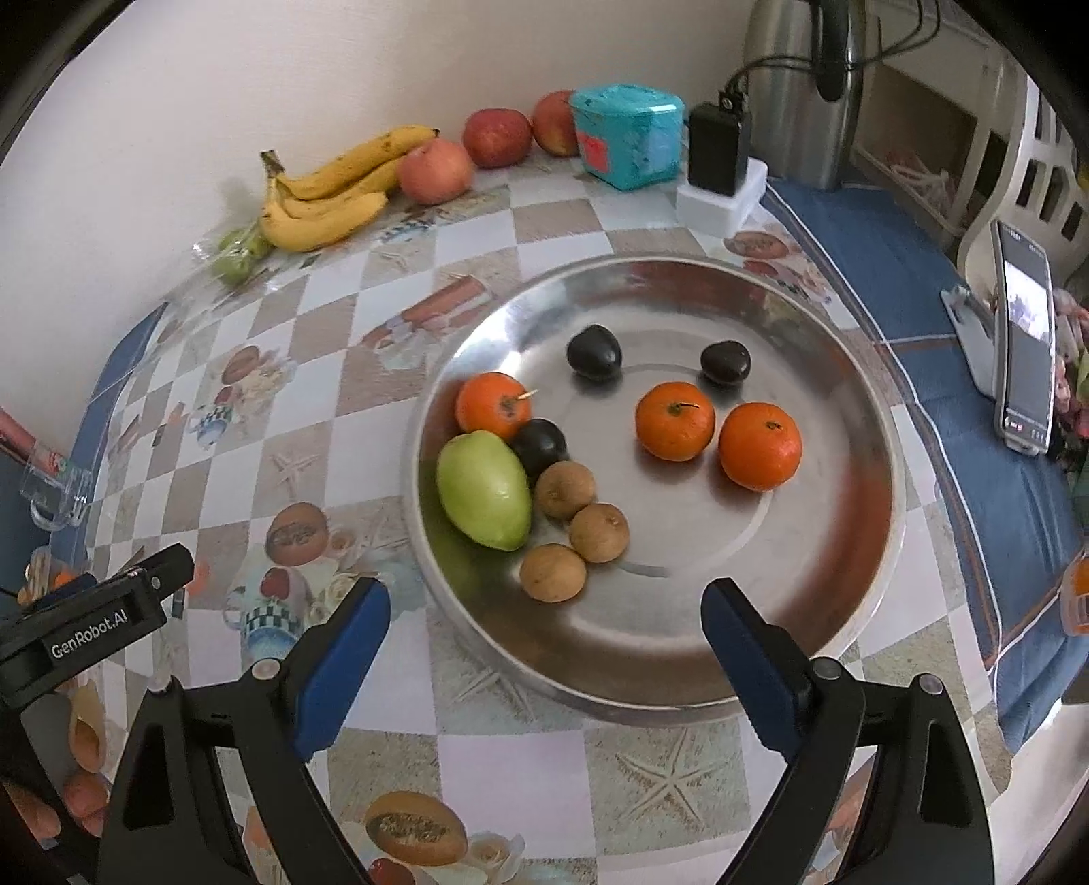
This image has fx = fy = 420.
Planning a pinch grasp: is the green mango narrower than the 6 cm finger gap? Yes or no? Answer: yes
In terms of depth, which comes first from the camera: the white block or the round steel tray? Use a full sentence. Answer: The white block and the round steel tray differ in depth, and the closer of them is the round steel tray.
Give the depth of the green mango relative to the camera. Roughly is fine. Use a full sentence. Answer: The depth of the green mango is 16 cm.
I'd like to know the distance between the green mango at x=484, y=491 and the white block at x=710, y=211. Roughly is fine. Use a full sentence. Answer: The distance separating the green mango and the white block is roughly 26 cm.
